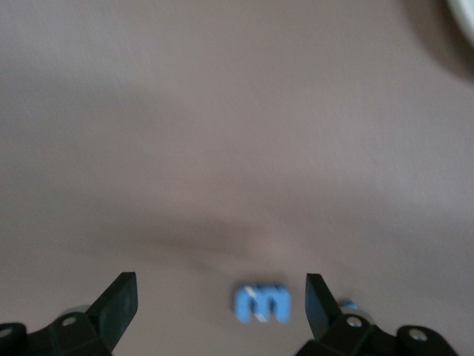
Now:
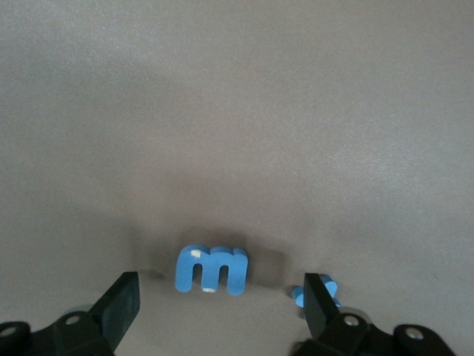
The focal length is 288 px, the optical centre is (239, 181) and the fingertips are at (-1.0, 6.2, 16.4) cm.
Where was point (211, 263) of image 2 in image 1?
[262, 299]
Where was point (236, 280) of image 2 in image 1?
[283, 311]
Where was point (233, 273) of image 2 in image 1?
[280, 305]
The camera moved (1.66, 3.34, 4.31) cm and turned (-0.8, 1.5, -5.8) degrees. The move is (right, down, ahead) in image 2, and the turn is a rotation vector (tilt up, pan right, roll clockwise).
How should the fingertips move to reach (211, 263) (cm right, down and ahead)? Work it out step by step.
Match in image 1: (262, 299)
Lens distortion: small
Without the rotation = (262, 299) rotated by (0.8, -1.5, 5.8) degrees = (243, 296)
Parallax in y = 296 − 263 = 33 px
Pixels from centre = 296 − 181 = 115 px
Depth = (focal length × move down − pixels from centre × move ahead) / parallax = (288 × 3.34 − 115 × 4.31) / 33 = (961.92 − 495.65) / 33 = 466.27 / 33 = 14.1 cm
Right of the camera = (x − centre x) × depth / focal length = (211 − 239) × 14.1 / 288 = -1.4 cm
Down from the camera = (y − centre y) × depth / focal length = (263 − 181) × 14.1 / 288 = 4.0 cm
Offset = (right, down, depth) − fingertips = (-1.4, 4.0, 14.1) − (-1.0, 6.2, 16.4) = (-0.4, -2.2, -2.3) cm
Between the fingers? no
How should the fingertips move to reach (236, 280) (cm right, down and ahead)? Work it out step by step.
Match in image 1: (283, 311)
Lens distortion: small
Without the rotation = (283, 311) rotated by (0.8, -1.5, 5.8) degrees = (262, 309)
Parallax in y = 309 − 280 = 29 px
Pixels from centre = 309 − 181 = 128 px
Depth = (focal length × move down − pixels from centre × move ahead) / parallax = (288 × 3.34 − 128 × 4.31) / 29 = (961.92 − 551.68) / 29 = 410.24 / 29 = 14.1 cm
Right of the camera = (x − centre x) × depth / focal length = (236 − 239) × 14.1 / 288 = -0.1 cm
Down from the camera = (y − centre y) × depth / focal length = (280 − 181) × 14.1 / 288 = 4.8 cm
Offset = (right, down, depth) − fingertips = (-0.1, 4.8, 14.1) − (-1.0, 6.2, 16.4) = (0.9, -1.4, -2.3) cm
Between the fingers? maybe
